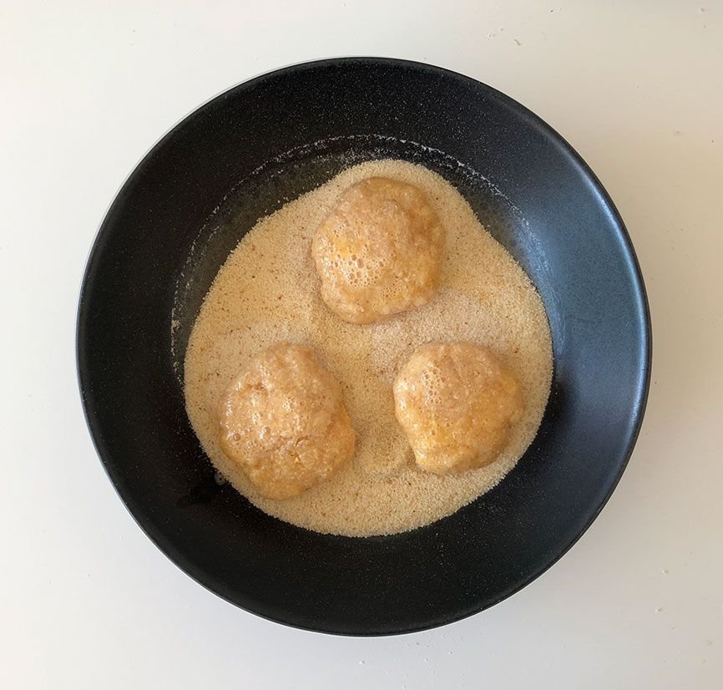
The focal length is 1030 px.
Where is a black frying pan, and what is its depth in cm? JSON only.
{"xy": [274, 171], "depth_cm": 46.7}
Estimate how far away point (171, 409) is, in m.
0.459
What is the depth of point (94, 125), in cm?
46.9
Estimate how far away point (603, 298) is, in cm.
44.6
